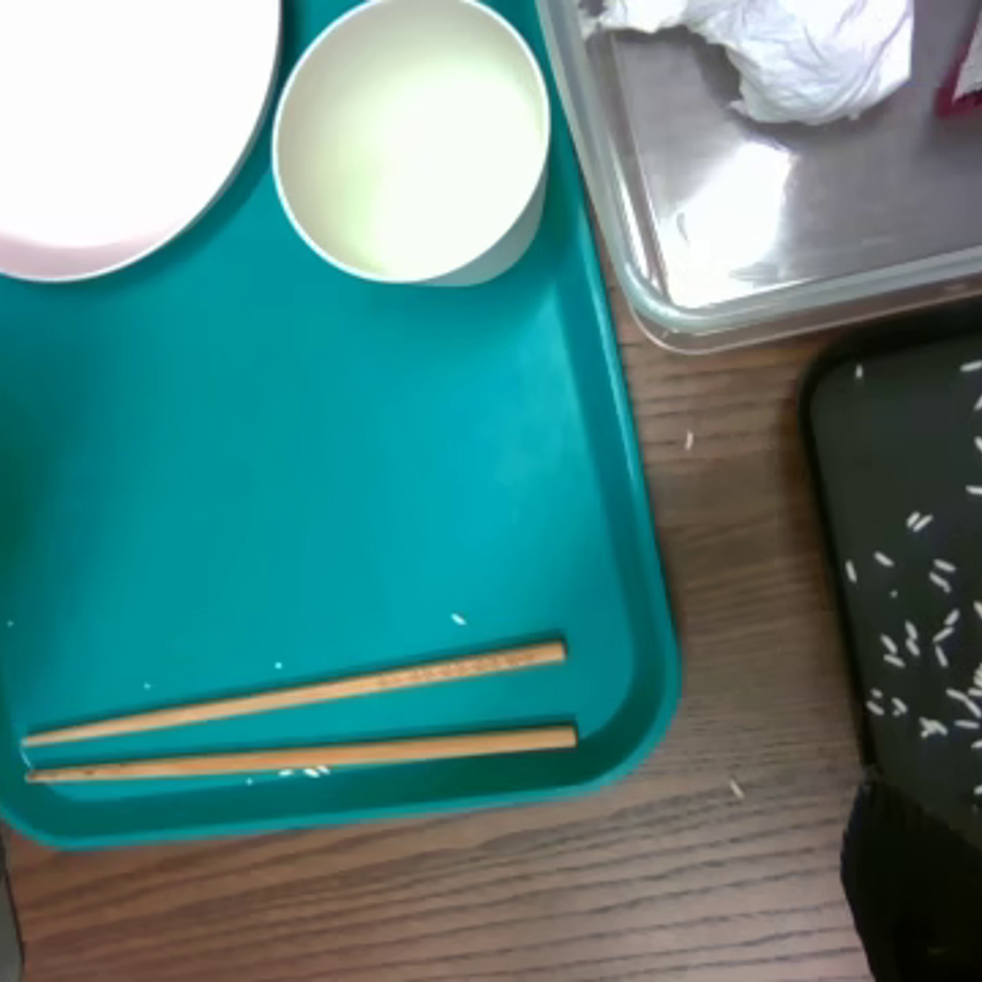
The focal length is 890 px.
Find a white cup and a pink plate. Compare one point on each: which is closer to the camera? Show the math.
White cup: pixel (410, 121), depth ≈ 24.2 cm
Pink plate: pixel (64, 110), depth ≈ 35.5 cm
Compare the depths: 24.2 < 35.5
Answer: white cup
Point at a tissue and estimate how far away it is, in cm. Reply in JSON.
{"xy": [816, 50], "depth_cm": 24.9}
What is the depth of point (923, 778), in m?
0.293
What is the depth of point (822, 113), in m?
0.264
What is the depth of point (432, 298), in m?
0.325
